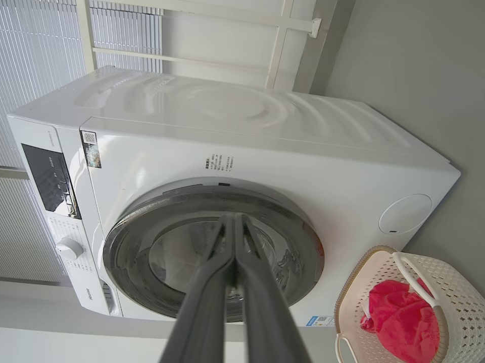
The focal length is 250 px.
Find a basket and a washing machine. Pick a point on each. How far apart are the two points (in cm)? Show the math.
Basket: pixel (469, 302), depth ≈ 32.3 cm
Washing machine: pixel (257, 151), depth ≈ 40.1 cm
Gap across the image ≈ 35.9 cm
Depth gap = 40.1 − 32.3 = 7.8 cm
Distance = √(gap across the image² + depth gap²) = √(35.9² + 7.8²) = 36.7 cm
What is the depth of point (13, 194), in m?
1.356
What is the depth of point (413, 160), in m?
0.423
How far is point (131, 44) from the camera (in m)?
0.999
